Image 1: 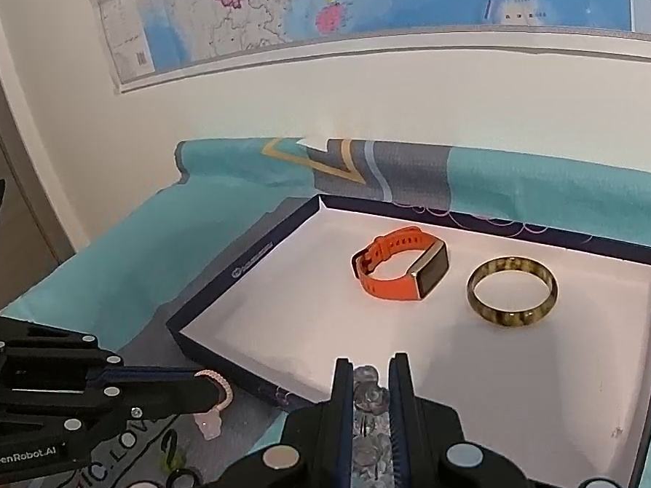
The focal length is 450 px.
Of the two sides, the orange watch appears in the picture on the right.
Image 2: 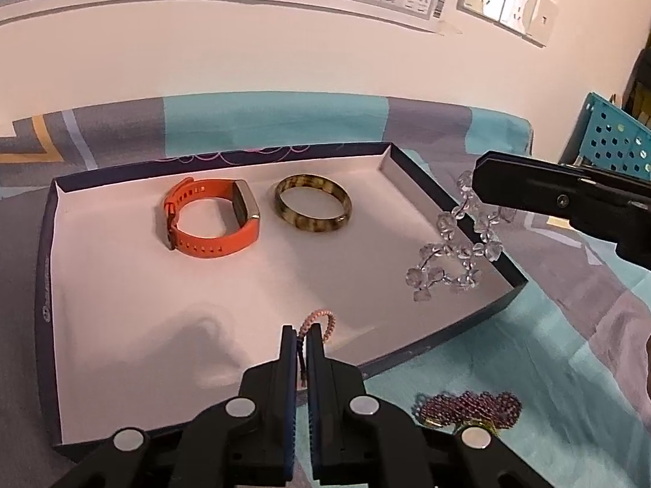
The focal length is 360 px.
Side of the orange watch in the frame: left.
